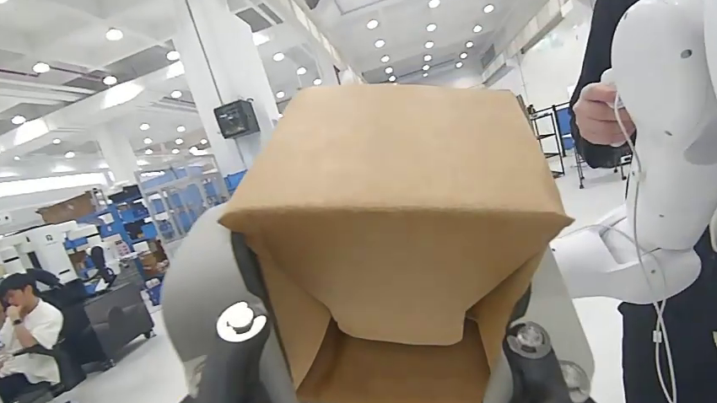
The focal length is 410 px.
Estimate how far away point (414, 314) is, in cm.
12.7
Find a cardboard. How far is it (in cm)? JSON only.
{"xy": [396, 216], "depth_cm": 9.4}
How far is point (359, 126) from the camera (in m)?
0.12
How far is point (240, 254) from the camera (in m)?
0.10
